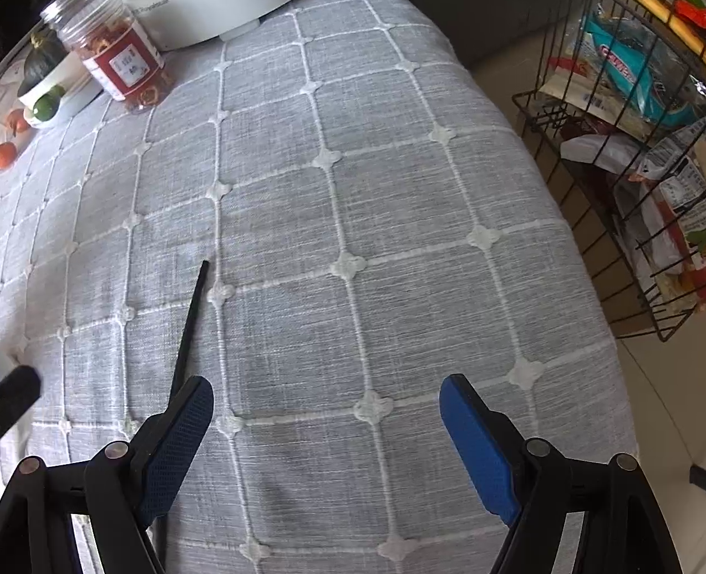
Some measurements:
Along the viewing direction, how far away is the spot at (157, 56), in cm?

21.0 centimetres

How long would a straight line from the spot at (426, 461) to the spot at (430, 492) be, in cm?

1.5 centimetres

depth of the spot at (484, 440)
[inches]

3.1 inches

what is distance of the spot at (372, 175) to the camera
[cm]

18.3 centimetres

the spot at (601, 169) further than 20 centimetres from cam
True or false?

true

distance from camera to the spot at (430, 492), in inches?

5.1 inches

